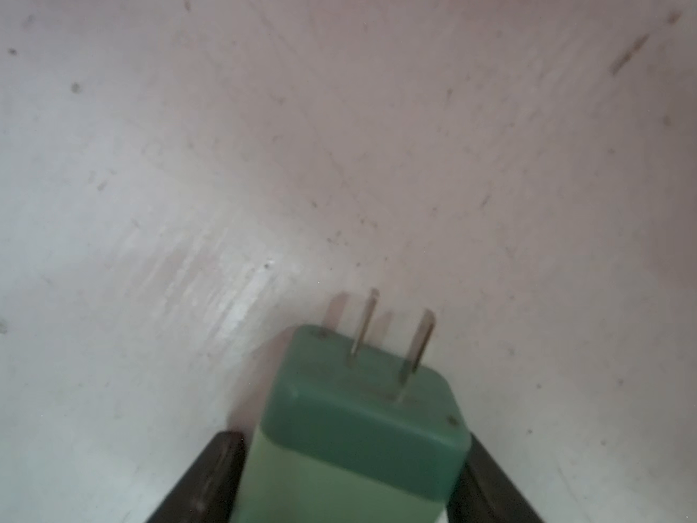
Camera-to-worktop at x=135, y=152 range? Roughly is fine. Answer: 0.08m
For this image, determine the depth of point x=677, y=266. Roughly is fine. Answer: 0.08m
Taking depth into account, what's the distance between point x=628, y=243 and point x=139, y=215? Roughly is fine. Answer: 0.12m
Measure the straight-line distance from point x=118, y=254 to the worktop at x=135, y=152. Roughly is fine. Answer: 0.02m
